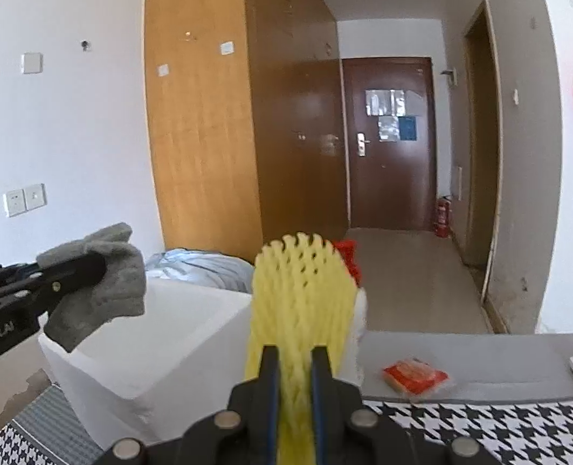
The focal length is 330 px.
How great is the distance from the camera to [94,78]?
116.9cm

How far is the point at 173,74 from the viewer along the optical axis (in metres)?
1.422

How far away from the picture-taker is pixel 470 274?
94.69 inches

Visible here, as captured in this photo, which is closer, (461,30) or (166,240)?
(166,240)

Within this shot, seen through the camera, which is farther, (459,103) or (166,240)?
(459,103)

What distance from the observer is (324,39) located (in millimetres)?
2719

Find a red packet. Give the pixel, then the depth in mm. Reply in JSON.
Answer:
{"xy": [415, 374], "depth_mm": 372}

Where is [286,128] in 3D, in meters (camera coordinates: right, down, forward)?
(-0.002, -0.586, 1.797)

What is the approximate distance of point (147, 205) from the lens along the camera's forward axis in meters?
1.579

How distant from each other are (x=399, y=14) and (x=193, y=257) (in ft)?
11.196

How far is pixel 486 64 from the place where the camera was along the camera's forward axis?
6.621ft

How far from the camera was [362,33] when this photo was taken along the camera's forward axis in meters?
3.282

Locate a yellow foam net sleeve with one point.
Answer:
(302,292)

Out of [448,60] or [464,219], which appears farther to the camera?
[448,60]

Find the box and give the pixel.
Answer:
(164, 340)

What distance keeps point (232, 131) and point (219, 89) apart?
21.3 centimetres

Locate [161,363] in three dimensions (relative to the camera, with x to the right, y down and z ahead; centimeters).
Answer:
(-9.6, 9.7, 22.4)

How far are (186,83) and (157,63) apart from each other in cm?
23.1

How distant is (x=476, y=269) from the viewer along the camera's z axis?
2460mm

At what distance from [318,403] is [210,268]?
1.431 meters
